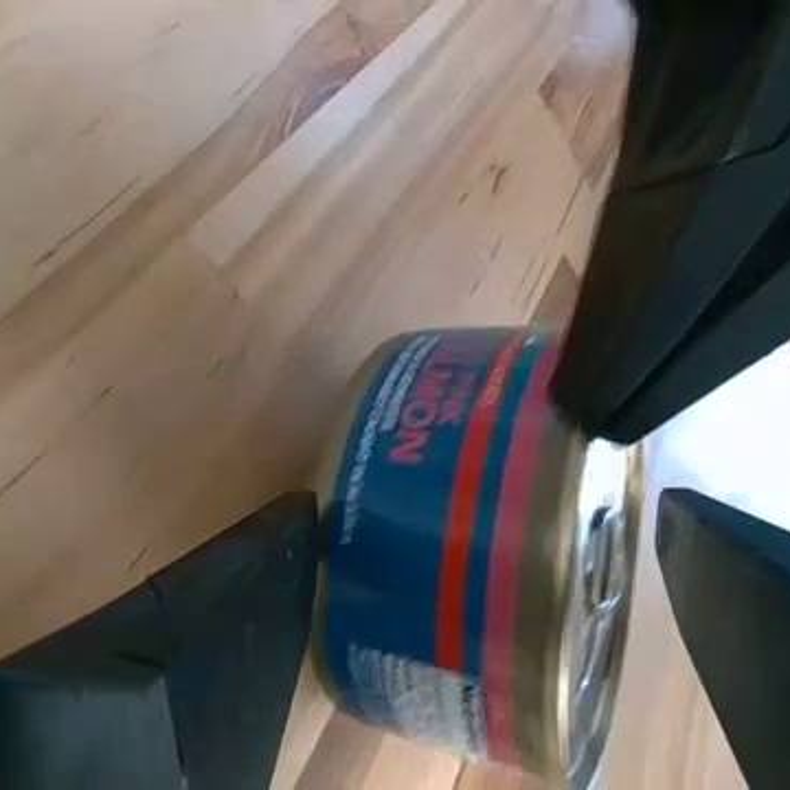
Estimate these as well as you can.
In the wrist camera, up or down from the end effector centerline, how far is the tuna tin at (483, 505)?
up by 0.005 m

The tuna tin at (483, 505) sideways from the fingers: how far?
left by 0.003 m

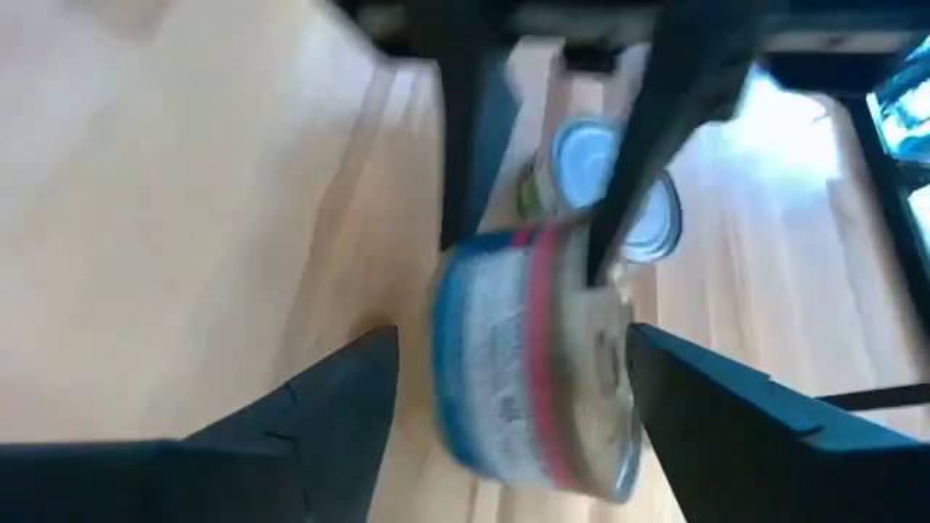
In the wrist camera, up or down from the end effector centerline, how far is the can at (541, 427)?
down by 0.026 m

The can at (541, 427) sideways from the fingers: how far?
right by 0.006 m

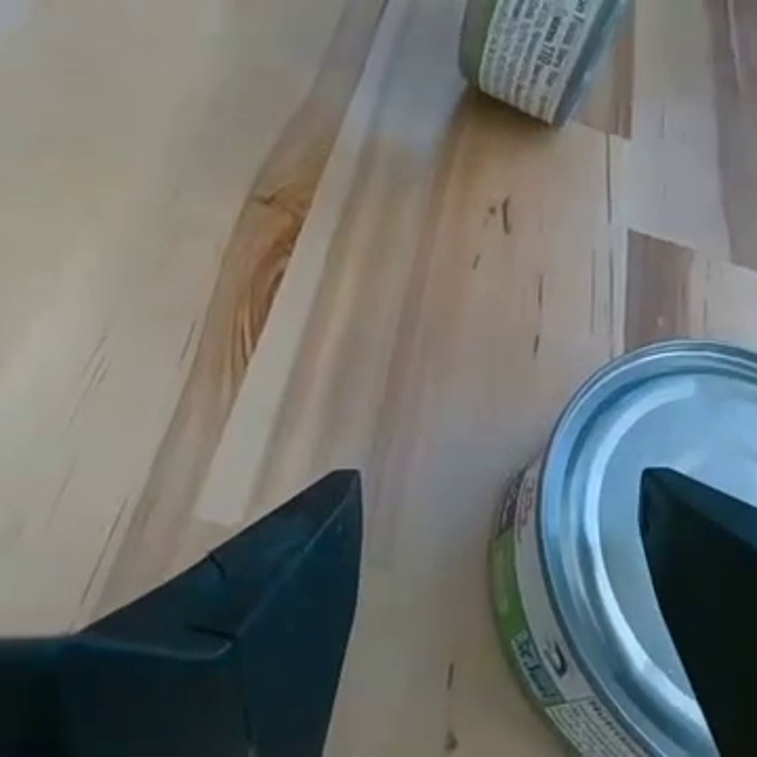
In the wrist camera, up or down from the end effector centerline, how far is the green-labelled silver-topped tuna tin at (701, 408)?
up by 0.003 m

The green-labelled silver-topped tuna tin at (701, 408) sideways from the fingers: how far?
right by 0.039 m

